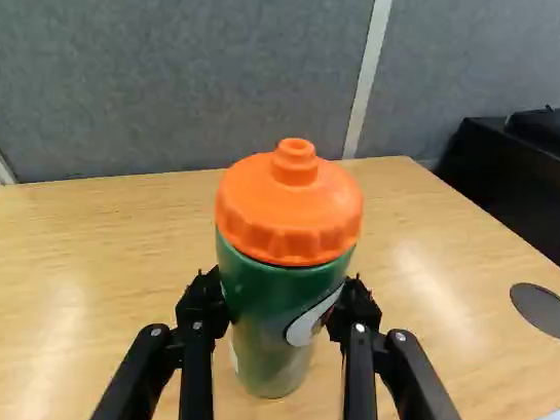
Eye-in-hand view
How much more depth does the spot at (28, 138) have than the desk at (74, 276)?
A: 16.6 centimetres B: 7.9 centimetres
A: 16.6 centimetres
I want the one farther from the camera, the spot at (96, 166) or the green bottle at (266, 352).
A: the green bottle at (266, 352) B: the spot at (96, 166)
B: the spot at (96, 166)
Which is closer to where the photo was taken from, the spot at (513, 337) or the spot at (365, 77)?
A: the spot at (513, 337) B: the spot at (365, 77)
A: the spot at (513, 337)
